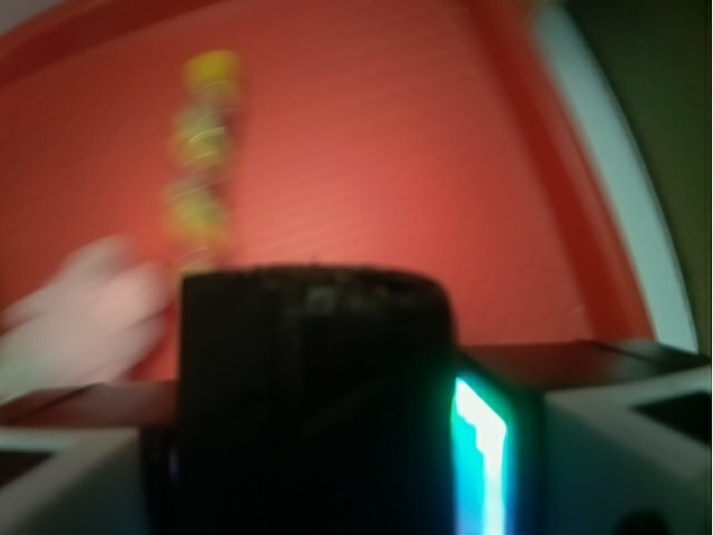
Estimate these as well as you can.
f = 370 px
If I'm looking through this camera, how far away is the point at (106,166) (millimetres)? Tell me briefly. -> The point at (106,166) appears at a camera distance of 174 millimetres.
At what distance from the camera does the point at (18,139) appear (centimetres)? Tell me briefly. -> The point at (18,139) has a depth from the camera of 17.4 centimetres.
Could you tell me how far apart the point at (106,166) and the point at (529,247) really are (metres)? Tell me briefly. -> From the point at (106,166) to the point at (529,247) it is 0.208 metres.
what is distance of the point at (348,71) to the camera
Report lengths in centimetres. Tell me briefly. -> Looking through the camera, the point at (348,71) is about 17.9 centimetres away.
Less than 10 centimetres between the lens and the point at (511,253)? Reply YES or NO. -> NO
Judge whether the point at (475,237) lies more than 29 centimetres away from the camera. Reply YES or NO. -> NO
